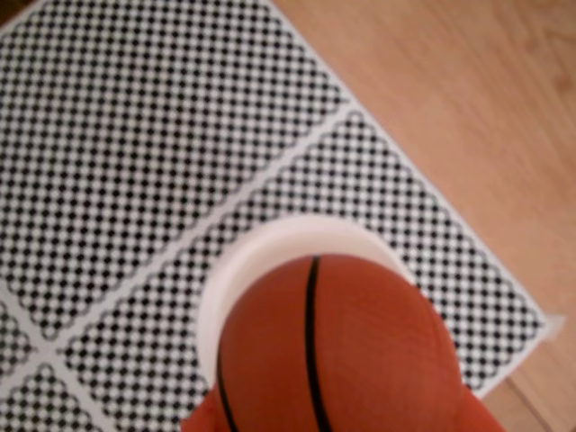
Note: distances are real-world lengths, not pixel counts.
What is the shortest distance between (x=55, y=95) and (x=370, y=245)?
23.7cm

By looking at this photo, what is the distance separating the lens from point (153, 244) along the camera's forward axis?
21.4 cm

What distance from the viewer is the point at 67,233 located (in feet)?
0.700

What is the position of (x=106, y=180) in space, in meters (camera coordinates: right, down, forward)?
(-0.124, -0.028, 0.216)

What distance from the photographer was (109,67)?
22.1 cm

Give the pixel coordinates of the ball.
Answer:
[337,347]

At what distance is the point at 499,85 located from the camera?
0.226 meters

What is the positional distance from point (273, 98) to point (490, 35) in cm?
16.8

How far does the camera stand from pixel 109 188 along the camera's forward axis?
0.704 feet

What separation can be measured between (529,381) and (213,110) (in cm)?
28.1

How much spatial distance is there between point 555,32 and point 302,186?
9.07 inches

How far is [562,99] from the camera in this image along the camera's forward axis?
22.8cm

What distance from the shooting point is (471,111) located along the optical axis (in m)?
0.224

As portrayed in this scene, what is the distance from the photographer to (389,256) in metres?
0.121

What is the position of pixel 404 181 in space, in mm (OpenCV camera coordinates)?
(81, -27, 216)
